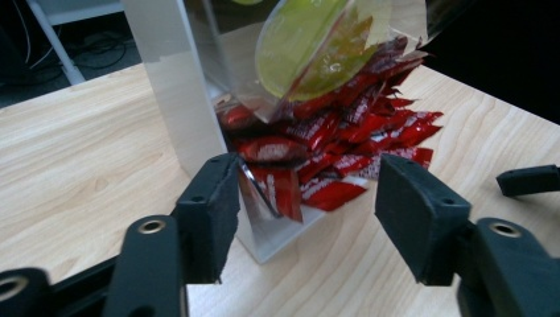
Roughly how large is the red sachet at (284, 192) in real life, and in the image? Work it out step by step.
Real span ≈ 3.0 cm
Edges: (270, 168), (301, 220)
Span in pixels = √((301 − 270)² + (220 − 168)²) = 61 px
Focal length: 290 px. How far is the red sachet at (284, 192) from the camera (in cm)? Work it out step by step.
Distance = focal length × real span ÷ span in pixels = 290 × 3.0 ÷ 61 = 14.3 cm
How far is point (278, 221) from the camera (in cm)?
21.9
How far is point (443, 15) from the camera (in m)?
0.14
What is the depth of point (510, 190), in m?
0.25
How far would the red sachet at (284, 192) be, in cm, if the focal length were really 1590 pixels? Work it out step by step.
Distance = focal length × real span ÷ span in pixels = 1590 × 3.0 ÷ 61 = 78.2 cm
